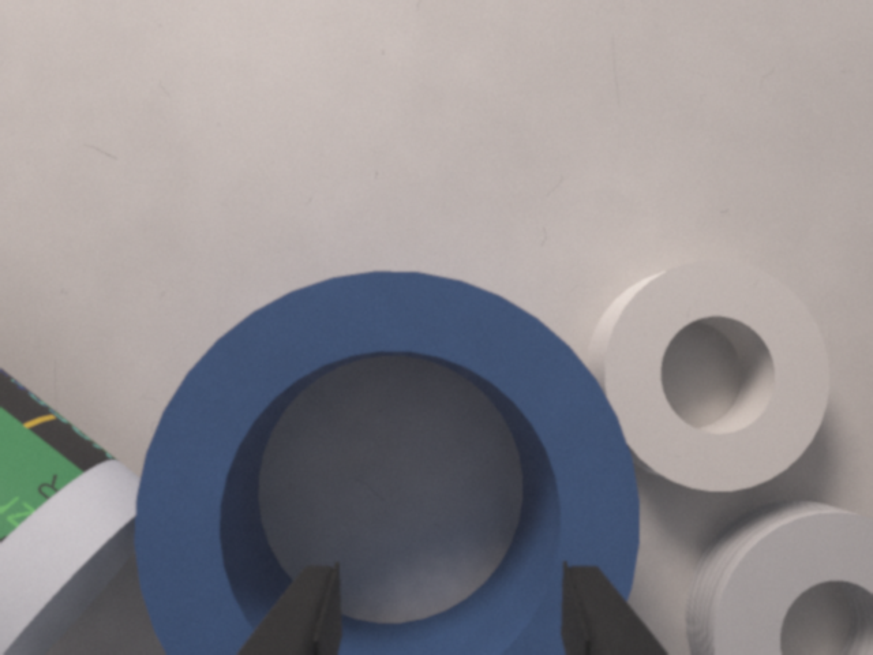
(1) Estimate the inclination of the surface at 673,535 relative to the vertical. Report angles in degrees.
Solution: 90 deg
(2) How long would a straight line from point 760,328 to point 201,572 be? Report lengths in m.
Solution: 0.16 m
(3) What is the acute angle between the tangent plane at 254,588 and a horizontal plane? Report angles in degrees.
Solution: 90 deg
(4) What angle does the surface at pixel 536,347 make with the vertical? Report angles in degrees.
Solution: 90 deg
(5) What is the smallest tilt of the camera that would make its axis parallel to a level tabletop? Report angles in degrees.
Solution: 85 deg
